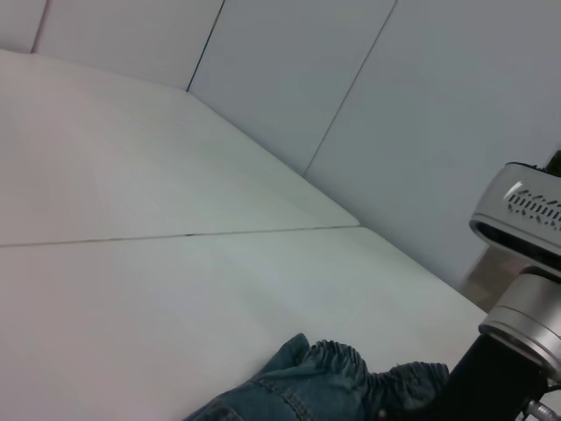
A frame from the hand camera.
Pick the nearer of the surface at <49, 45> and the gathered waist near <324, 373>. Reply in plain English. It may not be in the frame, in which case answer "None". The nearer one is the gathered waist near <324, 373>.
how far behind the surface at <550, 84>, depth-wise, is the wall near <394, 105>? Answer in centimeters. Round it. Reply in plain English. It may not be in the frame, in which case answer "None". Depth difference is 16 cm.
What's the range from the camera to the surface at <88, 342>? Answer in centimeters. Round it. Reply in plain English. Looks like 42 cm.
